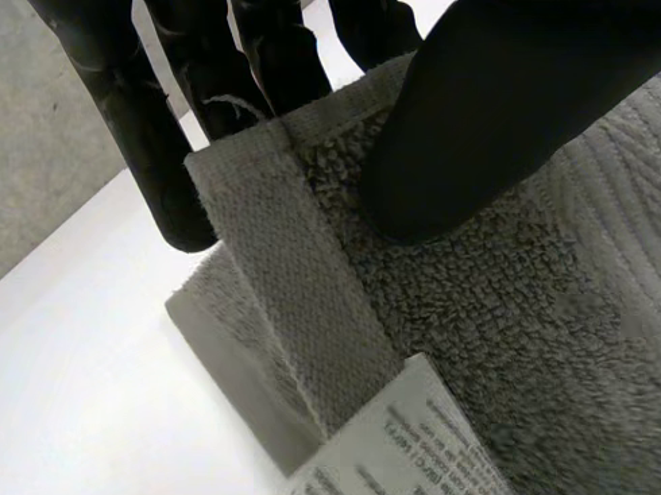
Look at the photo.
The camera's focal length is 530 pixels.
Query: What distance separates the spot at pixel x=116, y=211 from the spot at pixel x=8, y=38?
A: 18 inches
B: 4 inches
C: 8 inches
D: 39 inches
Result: C: 8 inches
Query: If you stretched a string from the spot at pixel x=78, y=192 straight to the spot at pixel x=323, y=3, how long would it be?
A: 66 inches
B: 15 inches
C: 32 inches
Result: B: 15 inches
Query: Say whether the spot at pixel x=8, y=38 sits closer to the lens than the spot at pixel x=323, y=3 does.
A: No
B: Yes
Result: B: Yes
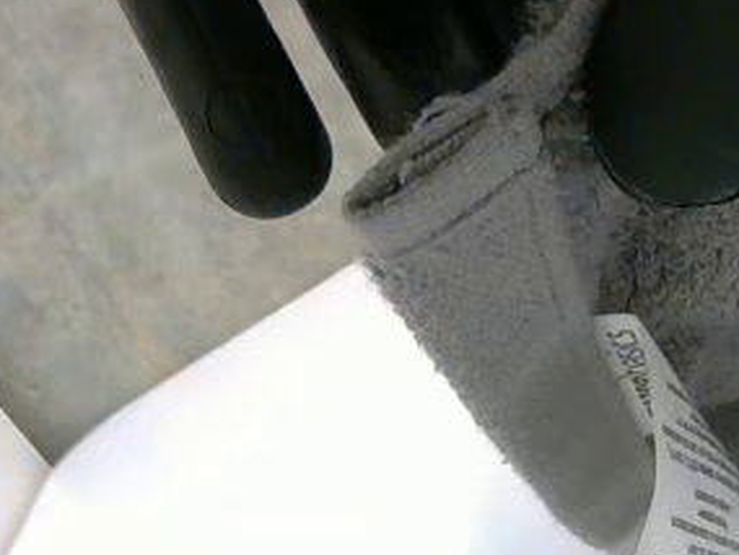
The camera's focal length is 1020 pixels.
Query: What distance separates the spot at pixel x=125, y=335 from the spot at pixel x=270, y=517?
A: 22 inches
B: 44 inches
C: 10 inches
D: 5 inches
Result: C: 10 inches
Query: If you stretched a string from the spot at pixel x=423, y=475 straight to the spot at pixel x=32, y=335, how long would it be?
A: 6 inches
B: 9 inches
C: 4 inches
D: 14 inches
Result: D: 14 inches
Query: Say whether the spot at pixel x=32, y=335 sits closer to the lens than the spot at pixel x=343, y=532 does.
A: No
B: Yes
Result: A: No
